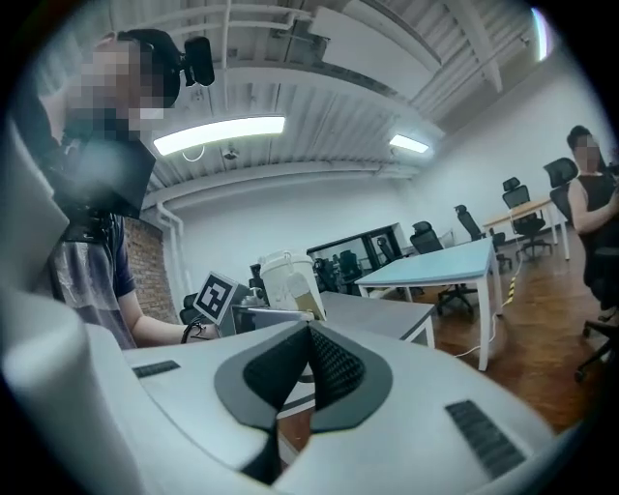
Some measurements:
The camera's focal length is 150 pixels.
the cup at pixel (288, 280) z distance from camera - 0.20 m
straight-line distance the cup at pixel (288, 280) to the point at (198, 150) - 2.36 m
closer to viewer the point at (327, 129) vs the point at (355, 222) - The point at (327, 129)
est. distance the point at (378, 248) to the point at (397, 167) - 1.89 m
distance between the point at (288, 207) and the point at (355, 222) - 1.39 m
